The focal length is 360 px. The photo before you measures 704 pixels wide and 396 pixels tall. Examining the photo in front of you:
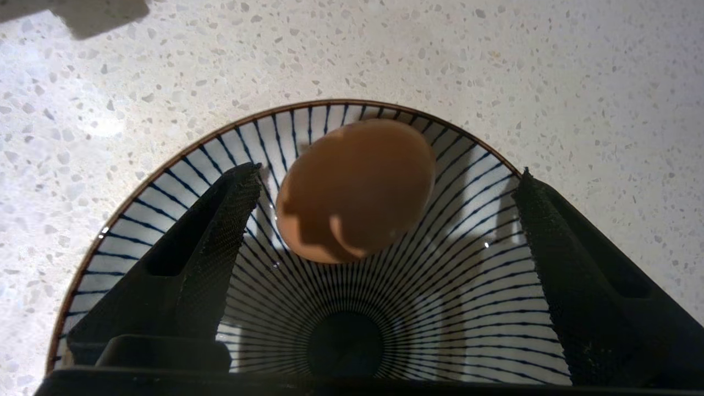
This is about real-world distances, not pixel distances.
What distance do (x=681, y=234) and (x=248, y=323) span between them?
0.226 meters

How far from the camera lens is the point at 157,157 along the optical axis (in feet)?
0.461

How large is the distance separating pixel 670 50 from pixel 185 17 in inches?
10.08

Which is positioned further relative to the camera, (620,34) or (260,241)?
(620,34)

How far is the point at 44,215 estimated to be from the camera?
13.0 centimetres

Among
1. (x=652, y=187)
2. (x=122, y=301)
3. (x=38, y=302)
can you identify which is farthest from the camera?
(x=652, y=187)

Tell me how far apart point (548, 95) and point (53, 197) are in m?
0.223

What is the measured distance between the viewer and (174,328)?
67mm

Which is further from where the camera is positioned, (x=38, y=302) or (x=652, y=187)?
(x=652, y=187)

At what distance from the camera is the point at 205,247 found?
0.084 meters

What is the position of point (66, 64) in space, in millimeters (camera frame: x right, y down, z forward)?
(-111, -52, 136)

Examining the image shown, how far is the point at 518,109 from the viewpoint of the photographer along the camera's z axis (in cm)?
17.5

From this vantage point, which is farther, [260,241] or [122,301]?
[260,241]

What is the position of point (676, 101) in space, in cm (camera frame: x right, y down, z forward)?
(18.2, -5.4, 19.7)

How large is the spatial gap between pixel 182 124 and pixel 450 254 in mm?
124

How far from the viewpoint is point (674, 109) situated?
196 mm

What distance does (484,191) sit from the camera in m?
0.144

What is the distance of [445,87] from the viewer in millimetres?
168

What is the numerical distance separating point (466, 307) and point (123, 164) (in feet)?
0.496

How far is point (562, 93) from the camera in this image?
0.595 ft

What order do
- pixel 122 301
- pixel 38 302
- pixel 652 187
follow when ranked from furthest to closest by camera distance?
1. pixel 652 187
2. pixel 38 302
3. pixel 122 301

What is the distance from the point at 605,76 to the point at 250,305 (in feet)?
0.696

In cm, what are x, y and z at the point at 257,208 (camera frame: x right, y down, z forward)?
(-3.8, 0.4, 14.1)
